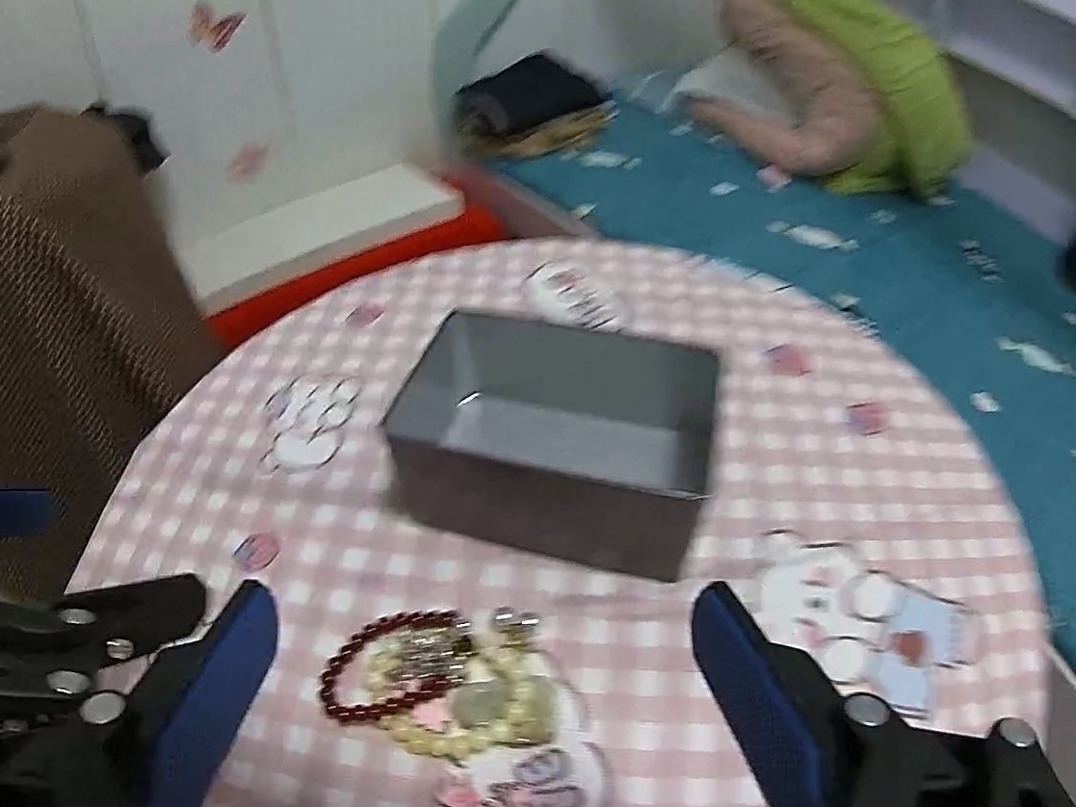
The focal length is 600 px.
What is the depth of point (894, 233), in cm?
97.2
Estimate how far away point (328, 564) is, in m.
0.287
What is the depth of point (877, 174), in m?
1.059
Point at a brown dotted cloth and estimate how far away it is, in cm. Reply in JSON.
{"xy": [37, 330], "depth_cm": 50.7}
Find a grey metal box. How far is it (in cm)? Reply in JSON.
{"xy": [529, 434], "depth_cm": 33.1}
